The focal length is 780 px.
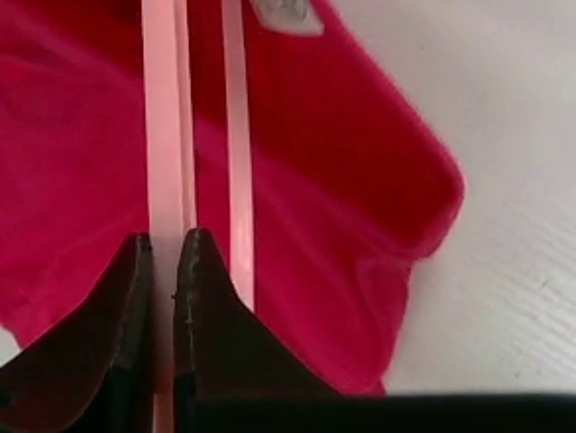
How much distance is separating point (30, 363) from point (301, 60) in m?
0.167

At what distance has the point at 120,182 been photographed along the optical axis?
0.383 metres

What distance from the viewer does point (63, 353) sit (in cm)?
8.7

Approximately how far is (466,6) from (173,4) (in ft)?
0.913

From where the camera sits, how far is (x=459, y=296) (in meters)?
0.359

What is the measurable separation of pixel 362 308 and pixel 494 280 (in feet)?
0.208

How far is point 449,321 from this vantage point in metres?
0.357

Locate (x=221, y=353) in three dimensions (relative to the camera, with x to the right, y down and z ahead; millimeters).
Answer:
(-8, 15, 89)

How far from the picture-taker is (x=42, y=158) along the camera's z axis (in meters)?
0.391

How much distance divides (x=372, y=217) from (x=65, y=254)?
164 mm

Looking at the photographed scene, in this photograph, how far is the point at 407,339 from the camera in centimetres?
35.9

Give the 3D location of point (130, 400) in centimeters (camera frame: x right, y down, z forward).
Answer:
(-1.6, 1.8, 7.9)

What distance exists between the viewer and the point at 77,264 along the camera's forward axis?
0.377 meters

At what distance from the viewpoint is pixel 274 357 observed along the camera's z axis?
8.8 centimetres

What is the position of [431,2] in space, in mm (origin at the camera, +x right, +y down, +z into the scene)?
(73, -110, 403)

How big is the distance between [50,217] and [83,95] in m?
0.066

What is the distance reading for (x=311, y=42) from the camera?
22.7 cm
